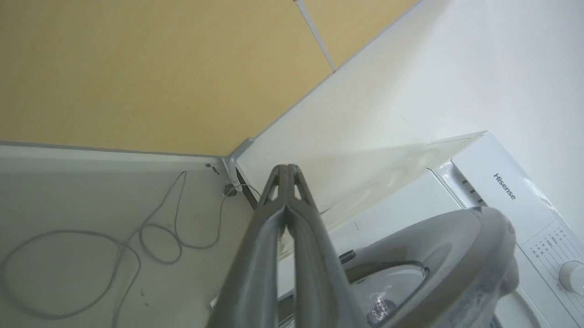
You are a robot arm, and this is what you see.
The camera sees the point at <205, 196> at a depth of 99.9 cm.
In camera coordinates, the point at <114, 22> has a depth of 41.0 cm.
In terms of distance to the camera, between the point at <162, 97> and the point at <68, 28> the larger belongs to the point at <162, 97>.
